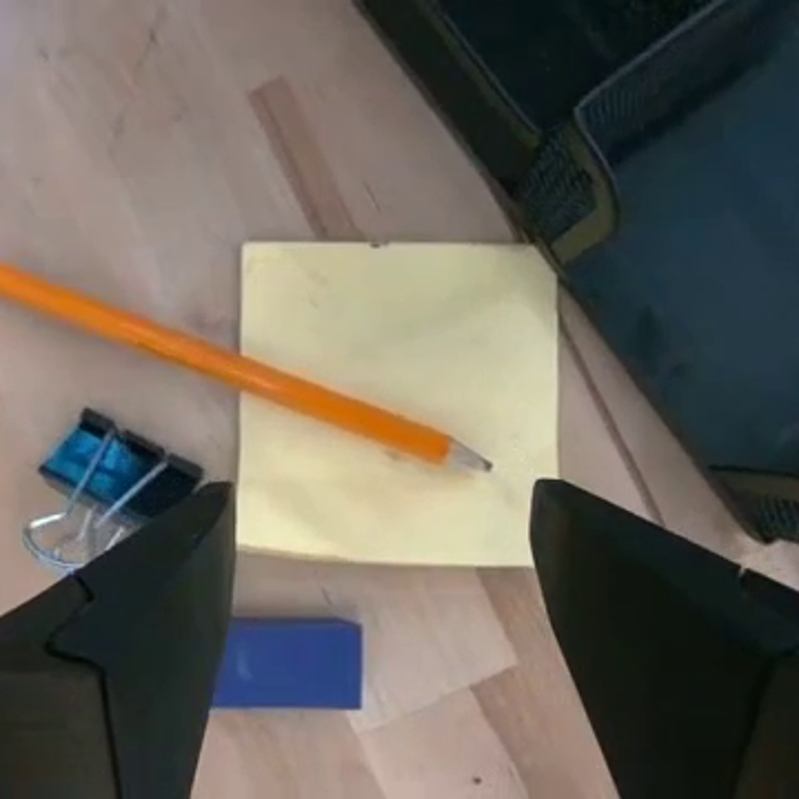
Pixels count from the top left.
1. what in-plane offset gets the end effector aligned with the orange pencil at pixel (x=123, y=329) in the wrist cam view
Left: 2.4 inches and up: 0.4 inches.
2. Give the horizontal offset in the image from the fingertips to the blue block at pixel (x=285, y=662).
Left: 0.8 inches.
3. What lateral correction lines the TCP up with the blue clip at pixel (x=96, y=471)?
Left: 2.6 inches.
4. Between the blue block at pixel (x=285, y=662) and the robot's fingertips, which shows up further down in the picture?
The blue block at pixel (x=285, y=662).
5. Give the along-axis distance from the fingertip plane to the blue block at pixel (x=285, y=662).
Approx. 1.6 inches.
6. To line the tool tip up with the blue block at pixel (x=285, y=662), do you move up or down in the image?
Down.
